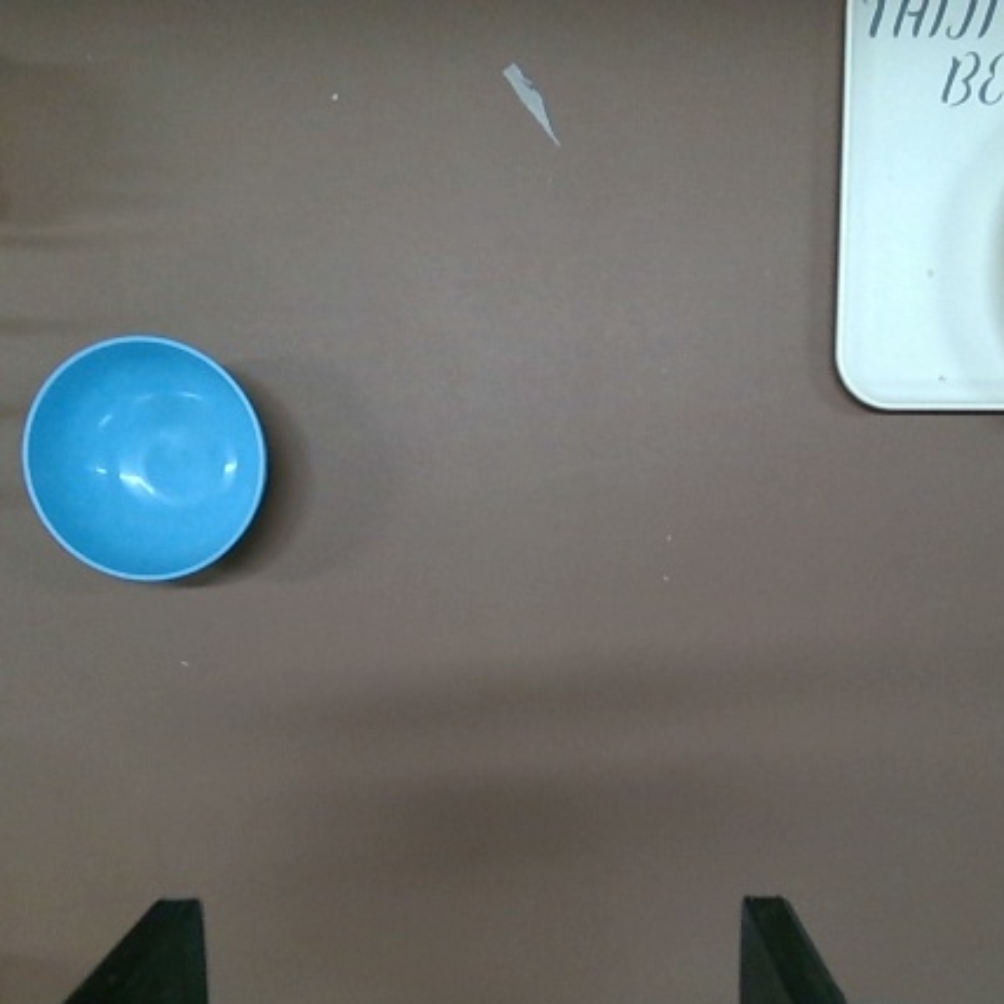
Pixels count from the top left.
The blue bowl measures 13.0 cm across.
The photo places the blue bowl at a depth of 53.7 cm.
